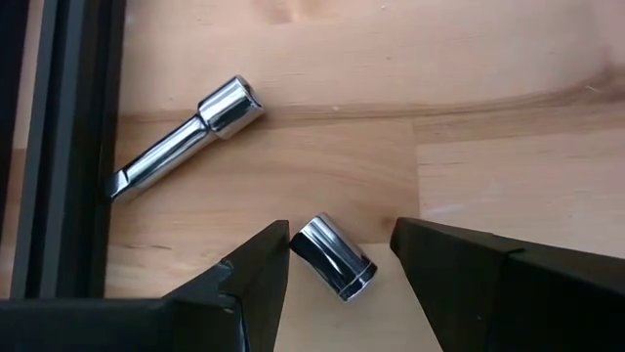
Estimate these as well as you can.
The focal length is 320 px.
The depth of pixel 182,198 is 12.5 centimetres.
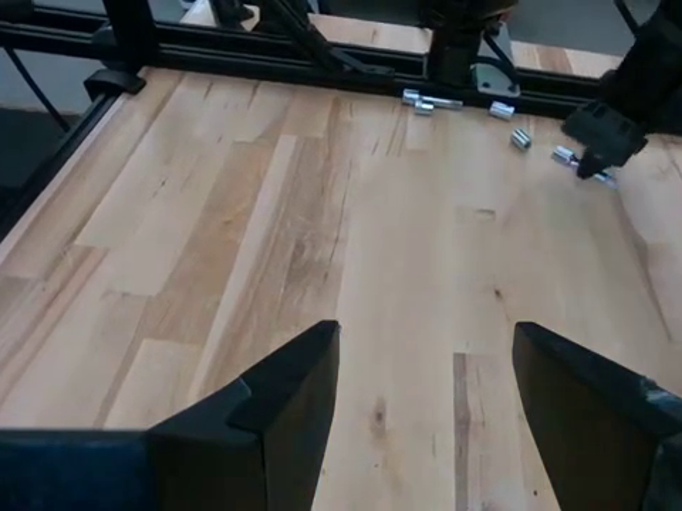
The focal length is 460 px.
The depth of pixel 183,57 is 54.8 centimetres.
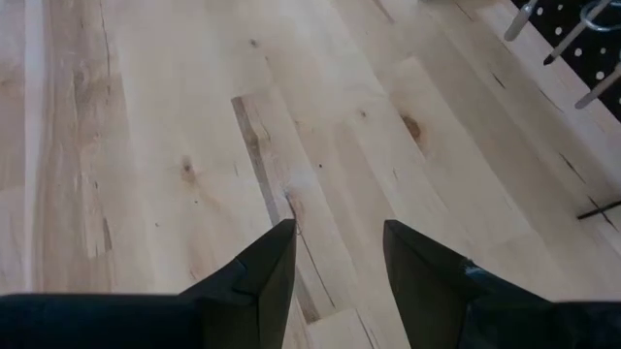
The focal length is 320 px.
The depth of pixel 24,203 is 24.5 centimetres.
